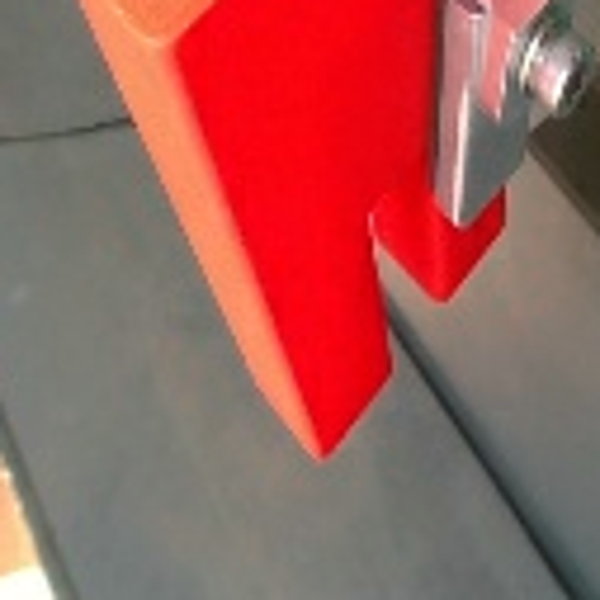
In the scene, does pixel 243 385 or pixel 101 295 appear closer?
pixel 243 385

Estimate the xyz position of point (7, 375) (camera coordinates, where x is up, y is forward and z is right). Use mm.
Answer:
(-33, 454, -170)

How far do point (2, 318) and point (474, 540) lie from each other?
29.7 cm

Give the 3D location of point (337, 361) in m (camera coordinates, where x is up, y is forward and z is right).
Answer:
(-0.009, 0.152, 0.008)

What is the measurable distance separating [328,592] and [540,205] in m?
0.179

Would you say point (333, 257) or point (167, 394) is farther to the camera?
point (167, 394)

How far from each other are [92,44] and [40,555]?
23.2 centimetres

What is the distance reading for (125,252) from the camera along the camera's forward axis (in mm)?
465

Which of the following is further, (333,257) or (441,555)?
(441,555)

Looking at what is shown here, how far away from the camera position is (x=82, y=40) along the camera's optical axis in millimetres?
477

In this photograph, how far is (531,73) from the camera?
110 mm

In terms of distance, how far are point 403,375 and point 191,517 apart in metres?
0.126

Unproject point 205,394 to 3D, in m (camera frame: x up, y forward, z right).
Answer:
(-0.039, 0.423, -0.052)

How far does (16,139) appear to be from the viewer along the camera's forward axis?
0.516 meters

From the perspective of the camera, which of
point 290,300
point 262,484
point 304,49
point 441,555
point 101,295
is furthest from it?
point 101,295

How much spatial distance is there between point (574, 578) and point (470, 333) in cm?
10.6

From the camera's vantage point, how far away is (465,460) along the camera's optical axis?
38.0cm

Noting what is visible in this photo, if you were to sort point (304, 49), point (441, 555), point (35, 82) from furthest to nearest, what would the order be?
point (35, 82), point (441, 555), point (304, 49)

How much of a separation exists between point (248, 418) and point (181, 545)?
0.197ft

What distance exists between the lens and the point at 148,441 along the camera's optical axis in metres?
0.421

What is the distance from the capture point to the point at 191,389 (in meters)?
0.426

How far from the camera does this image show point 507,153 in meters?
0.133

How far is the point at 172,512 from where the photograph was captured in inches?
15.94
